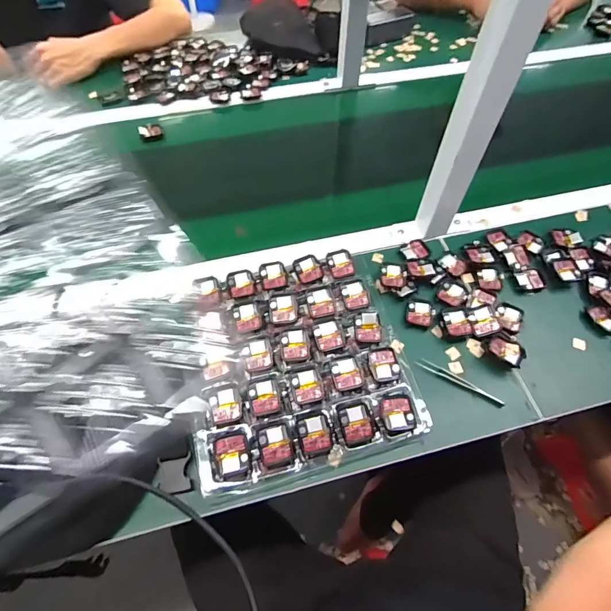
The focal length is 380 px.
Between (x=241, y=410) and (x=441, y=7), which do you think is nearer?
(x=241, y=410)

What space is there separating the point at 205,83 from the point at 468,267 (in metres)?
0.677

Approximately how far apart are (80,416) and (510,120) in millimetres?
1500

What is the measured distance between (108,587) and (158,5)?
4.655 feet

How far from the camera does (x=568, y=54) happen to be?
107.0 cm

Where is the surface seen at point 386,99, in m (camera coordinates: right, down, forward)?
(0.181, -0.460, 0.848)

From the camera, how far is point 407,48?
36.67 inches

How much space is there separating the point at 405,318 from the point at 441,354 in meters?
0.067

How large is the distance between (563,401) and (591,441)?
56.6 centimetres

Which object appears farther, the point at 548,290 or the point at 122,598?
the point at 122,598

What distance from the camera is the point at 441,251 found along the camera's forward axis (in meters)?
0.596

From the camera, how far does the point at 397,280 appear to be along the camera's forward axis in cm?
55.0

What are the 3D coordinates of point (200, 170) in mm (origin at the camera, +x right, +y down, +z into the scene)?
(-229, -293, 825)

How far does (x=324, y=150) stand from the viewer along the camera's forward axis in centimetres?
93.7

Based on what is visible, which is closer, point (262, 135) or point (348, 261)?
point (348, 261)

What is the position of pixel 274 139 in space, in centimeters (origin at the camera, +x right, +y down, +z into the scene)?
(-7.2, -38.3, 88.0)

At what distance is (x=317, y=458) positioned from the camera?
0.428m

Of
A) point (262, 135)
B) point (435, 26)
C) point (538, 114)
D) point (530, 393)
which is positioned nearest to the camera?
point (530, 393)

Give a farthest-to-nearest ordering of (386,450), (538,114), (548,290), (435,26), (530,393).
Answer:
(538,114) > (435,26) > (548,290) > (530,393) > (386,450)

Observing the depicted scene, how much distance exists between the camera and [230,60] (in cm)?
85.2

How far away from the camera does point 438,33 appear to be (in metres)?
0.969

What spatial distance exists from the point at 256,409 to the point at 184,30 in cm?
100.9

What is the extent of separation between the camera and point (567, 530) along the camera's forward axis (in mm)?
1047
